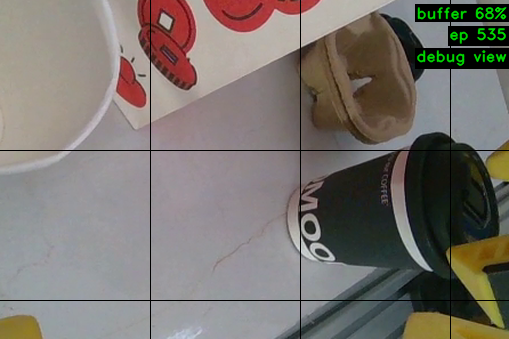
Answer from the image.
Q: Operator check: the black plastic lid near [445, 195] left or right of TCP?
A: right
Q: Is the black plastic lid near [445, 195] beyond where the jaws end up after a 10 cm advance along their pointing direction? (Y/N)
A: Y
